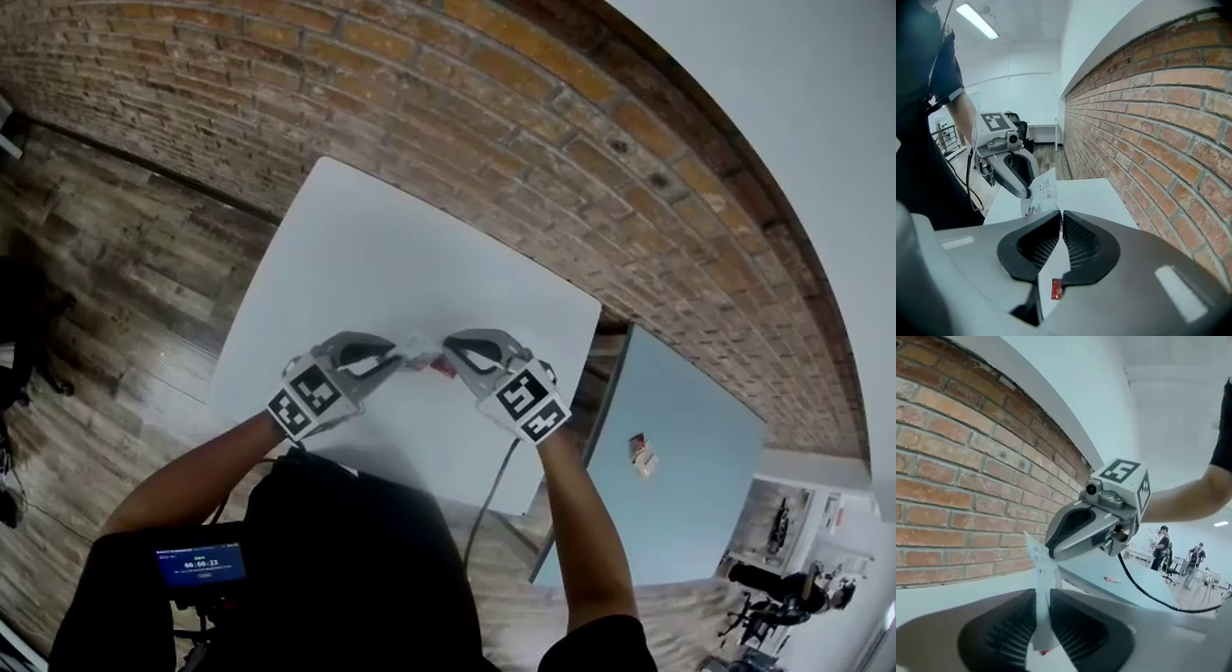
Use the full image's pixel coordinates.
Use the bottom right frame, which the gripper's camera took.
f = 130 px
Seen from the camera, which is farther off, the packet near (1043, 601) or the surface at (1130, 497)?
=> surface at (1130, 497)
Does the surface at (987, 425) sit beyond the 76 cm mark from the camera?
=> no
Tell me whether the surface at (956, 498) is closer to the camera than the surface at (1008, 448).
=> yes
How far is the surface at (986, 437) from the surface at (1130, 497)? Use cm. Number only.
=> 40.9
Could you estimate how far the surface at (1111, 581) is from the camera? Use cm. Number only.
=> 72.4
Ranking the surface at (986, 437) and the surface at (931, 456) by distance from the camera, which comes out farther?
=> surface at (986, 437)
